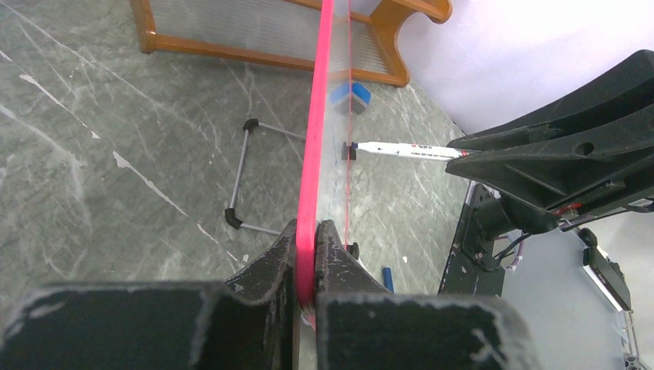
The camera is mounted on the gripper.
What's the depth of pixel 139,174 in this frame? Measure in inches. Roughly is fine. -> 13 in
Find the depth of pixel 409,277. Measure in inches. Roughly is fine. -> 19 in
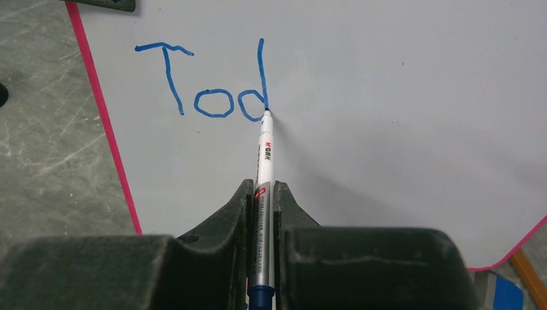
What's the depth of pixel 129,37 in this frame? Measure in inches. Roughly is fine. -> 7 in
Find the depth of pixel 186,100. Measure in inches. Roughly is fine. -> 8 in
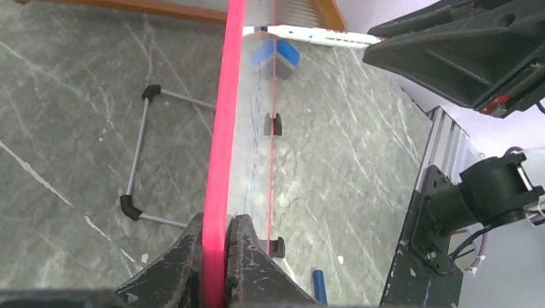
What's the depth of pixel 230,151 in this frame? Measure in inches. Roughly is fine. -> 5 in
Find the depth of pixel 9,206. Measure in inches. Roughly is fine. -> 12 in
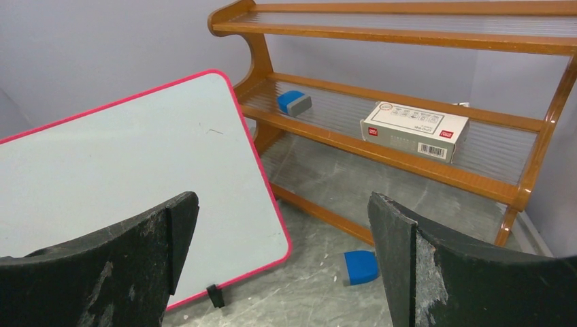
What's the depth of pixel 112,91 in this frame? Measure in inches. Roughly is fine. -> 30 in
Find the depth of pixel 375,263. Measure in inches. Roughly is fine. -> 16 in
